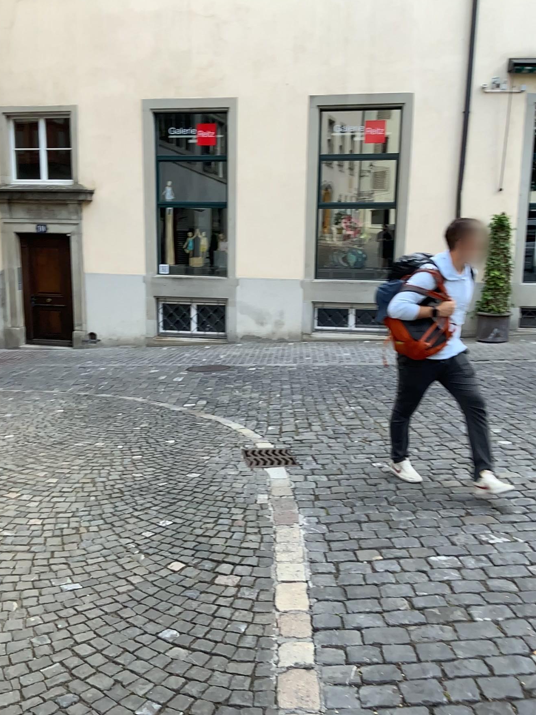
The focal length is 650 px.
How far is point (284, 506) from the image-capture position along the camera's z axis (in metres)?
3.94

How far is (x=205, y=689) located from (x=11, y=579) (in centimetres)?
120

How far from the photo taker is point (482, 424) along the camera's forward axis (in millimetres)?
4083

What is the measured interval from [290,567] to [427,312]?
174 centimetres

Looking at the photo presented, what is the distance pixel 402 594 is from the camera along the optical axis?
284 centimetres

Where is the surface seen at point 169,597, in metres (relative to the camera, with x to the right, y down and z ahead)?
(-0.43, 1.05, 2.83)

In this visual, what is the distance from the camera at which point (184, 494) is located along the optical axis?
4136mm

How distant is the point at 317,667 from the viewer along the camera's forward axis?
234cm

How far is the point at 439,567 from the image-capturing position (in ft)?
10.1

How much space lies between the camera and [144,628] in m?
2.59

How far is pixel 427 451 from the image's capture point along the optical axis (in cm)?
484

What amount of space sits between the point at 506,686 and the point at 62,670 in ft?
5.03

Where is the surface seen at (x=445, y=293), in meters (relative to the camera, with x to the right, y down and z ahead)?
(1.09, -0.39, 3.96)

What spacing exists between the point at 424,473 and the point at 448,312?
3.72 feet

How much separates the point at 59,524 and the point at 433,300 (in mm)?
2532

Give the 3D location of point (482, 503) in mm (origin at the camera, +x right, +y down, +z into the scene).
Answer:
(1274, 869, 3879)

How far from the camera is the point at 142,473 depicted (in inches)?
178

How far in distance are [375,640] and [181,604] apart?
0.83 m
